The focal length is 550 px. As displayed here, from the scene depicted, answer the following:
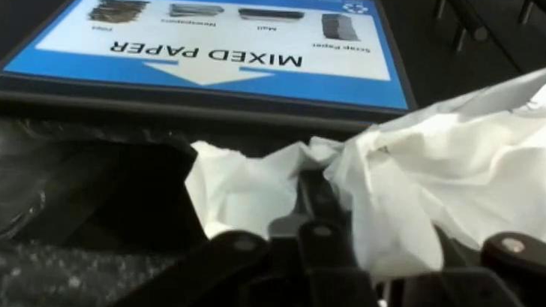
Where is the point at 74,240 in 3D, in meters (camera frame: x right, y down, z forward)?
(-0.195, 0.085, 0.532)

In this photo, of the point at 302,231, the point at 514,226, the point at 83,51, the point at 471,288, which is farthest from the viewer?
the point at 83,51

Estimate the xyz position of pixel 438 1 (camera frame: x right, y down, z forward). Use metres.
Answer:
(0.156, -0.144, 0.525)

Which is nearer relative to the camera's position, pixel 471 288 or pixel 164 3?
pixel 471 288

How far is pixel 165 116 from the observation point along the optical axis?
0.356 m

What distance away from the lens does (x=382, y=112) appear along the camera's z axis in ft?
1.207

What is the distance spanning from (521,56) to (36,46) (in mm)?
385

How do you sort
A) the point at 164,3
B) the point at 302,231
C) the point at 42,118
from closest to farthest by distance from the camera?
1. the point at 302,231
2. the point at 42,118
3. the point at 164,3

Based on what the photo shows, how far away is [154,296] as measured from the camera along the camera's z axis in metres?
0.097

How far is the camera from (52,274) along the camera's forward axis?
213mm

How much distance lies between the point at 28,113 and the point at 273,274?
11.93 inches

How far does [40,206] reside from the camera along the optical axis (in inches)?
18.83

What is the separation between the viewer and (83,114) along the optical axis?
0.359 m

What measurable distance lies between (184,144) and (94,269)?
17.5cm

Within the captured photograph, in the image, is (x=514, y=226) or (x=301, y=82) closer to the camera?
(x=514, y=226)

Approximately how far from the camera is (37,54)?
0.395 meters

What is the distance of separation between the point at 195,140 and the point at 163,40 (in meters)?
0.104

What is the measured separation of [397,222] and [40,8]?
43.4 centimetres

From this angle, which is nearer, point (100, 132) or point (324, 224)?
point (324, 224)

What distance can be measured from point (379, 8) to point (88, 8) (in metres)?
0.271

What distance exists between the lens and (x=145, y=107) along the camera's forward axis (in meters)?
0.355

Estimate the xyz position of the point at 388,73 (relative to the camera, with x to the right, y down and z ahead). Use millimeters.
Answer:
(86, -59, 413)

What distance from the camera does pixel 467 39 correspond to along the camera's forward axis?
479 mm
